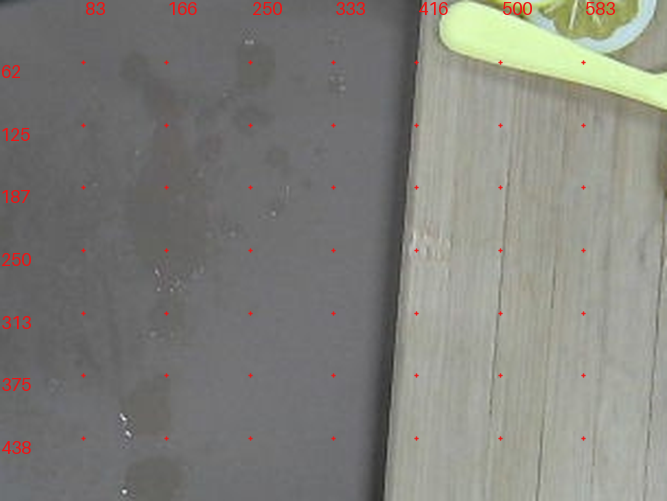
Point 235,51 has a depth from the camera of 46.9 cm.
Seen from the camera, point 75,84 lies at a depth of 46.6 cm.
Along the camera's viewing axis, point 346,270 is 45.7 cm out.
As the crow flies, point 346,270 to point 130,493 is 14.0 cm.
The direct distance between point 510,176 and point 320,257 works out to 9.0 cm.
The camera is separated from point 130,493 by 44.2 cm.
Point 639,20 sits 45.1 cm from the camera.
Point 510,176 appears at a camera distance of 44.7 cm.
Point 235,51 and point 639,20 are 17.7 cm apart.
